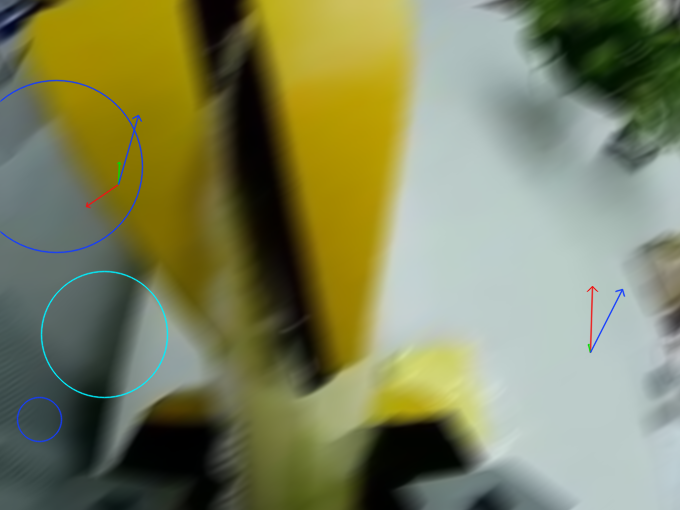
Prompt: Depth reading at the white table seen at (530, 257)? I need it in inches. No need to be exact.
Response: around 17 in

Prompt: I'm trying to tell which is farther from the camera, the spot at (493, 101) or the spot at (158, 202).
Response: the spot at (493, 101)

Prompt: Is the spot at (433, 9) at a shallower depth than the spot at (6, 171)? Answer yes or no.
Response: no

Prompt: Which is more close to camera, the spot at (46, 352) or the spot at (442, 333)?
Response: the spot at (46, 352)

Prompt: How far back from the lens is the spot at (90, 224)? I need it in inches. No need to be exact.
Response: around 13 in

